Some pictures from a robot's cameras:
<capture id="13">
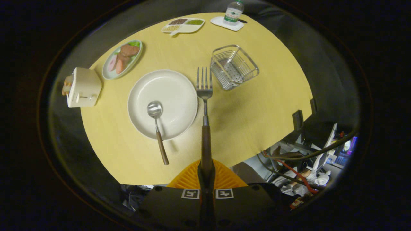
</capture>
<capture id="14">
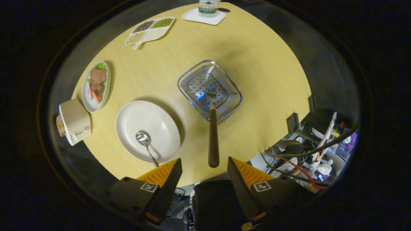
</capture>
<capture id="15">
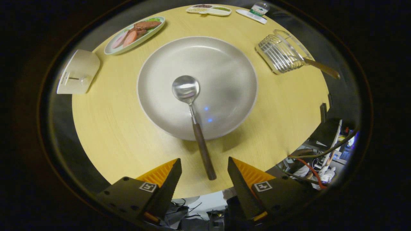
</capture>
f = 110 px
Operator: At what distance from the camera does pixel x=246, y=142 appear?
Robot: 199 mm
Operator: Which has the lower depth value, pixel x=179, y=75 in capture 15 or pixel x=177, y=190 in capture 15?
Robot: pixel x=179, y=75 in capture 15
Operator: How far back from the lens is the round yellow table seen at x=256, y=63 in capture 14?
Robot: 247 mm
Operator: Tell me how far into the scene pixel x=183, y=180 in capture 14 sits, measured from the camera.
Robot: 327 mm
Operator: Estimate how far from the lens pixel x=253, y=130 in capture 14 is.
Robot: 297 mm
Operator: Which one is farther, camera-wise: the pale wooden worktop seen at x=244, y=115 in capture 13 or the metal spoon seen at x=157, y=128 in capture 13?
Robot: the pale wooden worktop
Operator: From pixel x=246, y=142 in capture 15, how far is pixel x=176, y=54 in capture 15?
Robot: 247 mm
